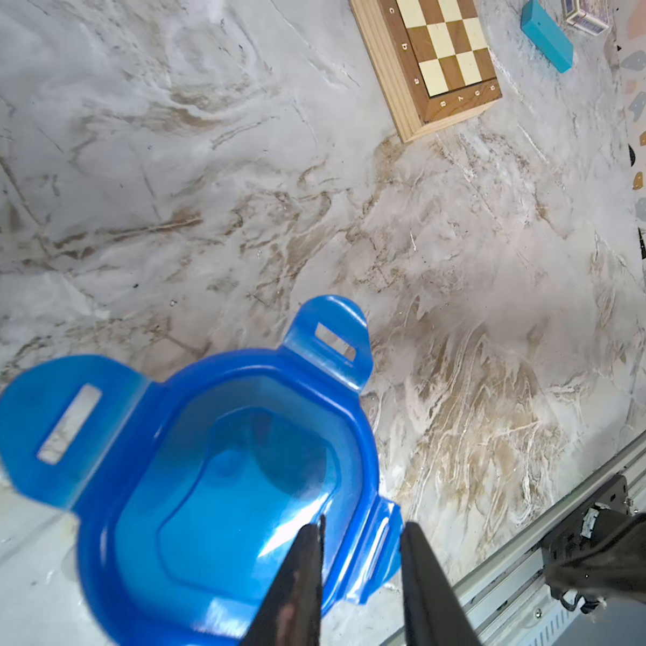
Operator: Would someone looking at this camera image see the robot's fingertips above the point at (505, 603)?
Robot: Yes.
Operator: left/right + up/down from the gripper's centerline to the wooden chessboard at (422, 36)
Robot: Right by 1.9 in and up by 6.3 in.
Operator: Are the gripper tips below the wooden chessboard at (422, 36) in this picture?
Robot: Yes.
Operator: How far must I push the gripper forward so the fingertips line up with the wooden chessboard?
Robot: About 12.4 in.
